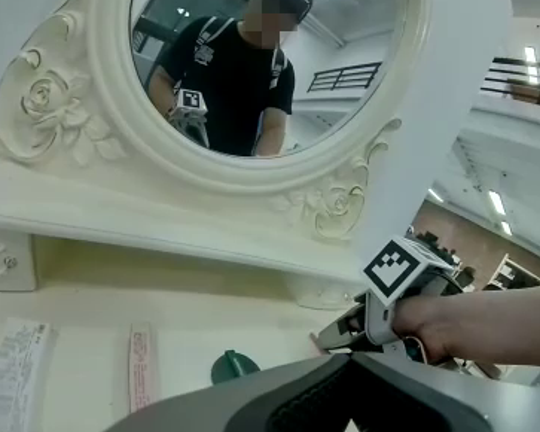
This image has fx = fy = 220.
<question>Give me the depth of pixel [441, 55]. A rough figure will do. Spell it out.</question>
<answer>Forty-one centimetres.</answer>
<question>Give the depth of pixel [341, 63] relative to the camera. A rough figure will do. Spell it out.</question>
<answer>Four hundred fifty-two centimetres.</answer>
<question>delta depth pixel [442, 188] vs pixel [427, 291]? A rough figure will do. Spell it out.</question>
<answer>Three hundred twenty-six centimetres.</answer>
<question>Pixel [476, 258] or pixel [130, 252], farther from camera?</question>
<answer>Pixel [476, 258].</answer>
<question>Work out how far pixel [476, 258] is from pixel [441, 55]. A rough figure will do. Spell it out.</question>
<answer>Four hundred sixty-seven centimetres.</answer>
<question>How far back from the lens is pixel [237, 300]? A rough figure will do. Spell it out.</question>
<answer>Thirty-five centimetres.</answer>
